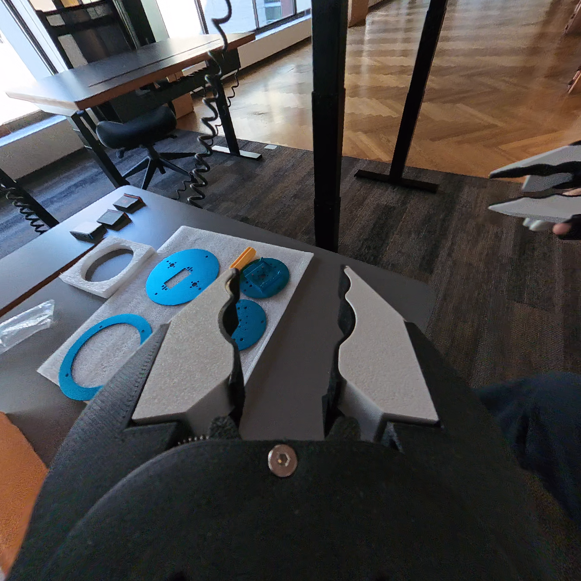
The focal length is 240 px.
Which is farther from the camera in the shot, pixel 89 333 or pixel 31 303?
pixel 31 303

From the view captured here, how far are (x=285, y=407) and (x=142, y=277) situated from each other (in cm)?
31.9

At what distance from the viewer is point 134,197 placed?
1.851ft

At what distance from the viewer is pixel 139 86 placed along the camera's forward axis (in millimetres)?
1121

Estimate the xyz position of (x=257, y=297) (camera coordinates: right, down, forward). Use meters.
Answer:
(-0.047, 0.011, 0.355)

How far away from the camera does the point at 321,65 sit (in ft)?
1.788

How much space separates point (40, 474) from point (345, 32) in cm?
83.9

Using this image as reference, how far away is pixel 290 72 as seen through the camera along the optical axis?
3676 mm

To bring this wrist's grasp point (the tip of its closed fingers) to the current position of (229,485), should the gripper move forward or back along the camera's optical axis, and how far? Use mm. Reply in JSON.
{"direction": "back", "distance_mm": 106}

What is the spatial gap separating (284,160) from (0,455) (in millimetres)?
2228

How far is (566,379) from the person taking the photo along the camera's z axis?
0.355m

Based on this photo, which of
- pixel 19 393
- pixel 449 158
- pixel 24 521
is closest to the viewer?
pixel 24 521

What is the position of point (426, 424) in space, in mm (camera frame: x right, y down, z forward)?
(34, 33, 60)

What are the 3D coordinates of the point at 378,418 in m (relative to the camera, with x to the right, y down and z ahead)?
(0.022, 0.032, 0.062)

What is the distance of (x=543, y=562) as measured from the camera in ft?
0.136

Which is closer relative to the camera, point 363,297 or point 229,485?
point 229,485

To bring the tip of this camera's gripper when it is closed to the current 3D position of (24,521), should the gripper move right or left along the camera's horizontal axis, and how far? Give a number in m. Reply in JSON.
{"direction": "left", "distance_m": 0.197}

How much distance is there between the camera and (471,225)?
1375mm

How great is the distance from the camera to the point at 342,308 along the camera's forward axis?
0.105 meters

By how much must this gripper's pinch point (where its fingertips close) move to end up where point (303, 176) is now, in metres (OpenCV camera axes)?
(0.103, -0.871, 1.736)

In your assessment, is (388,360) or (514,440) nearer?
(388,360)

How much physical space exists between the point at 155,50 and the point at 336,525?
2.293m

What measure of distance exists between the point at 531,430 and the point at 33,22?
4015 millimetres

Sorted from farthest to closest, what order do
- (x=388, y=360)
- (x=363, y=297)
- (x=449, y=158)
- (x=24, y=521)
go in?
1. (x=449, y=158)
2. (x=24, y=521)
3. (x=363, y=297)
4. (x=388, y=360)

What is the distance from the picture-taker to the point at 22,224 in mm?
1927

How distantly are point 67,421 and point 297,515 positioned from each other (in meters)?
0.372

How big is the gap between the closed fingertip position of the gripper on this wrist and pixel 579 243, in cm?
180.6
